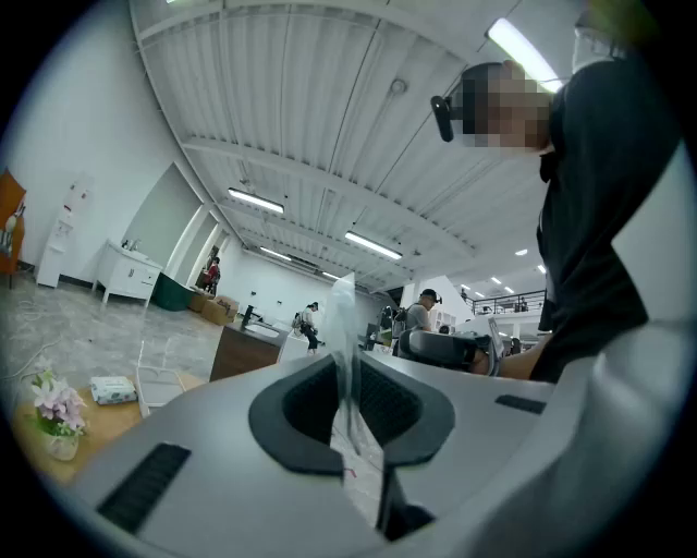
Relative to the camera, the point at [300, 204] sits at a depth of 316.4 centimetres.
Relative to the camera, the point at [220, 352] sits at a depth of 104.1 centimetres.
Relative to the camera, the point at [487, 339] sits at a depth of 17.5 centimetres.
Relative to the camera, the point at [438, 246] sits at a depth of 309.8 centimetres.
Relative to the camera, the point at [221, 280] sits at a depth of 441.9 centimetres.
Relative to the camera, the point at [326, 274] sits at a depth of 518.7 centimetres.
